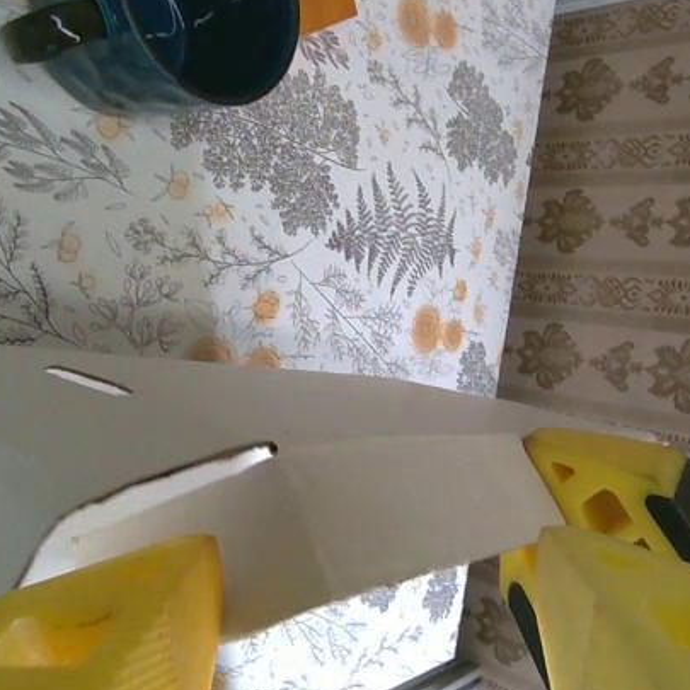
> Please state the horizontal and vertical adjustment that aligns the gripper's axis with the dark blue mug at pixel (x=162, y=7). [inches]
Move 4.1 inches to the left and 2.7 inches up.
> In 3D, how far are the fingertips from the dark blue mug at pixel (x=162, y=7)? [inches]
I estimate 12.3 inches.
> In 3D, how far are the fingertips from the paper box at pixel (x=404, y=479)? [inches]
I estimate 1.2 inches.
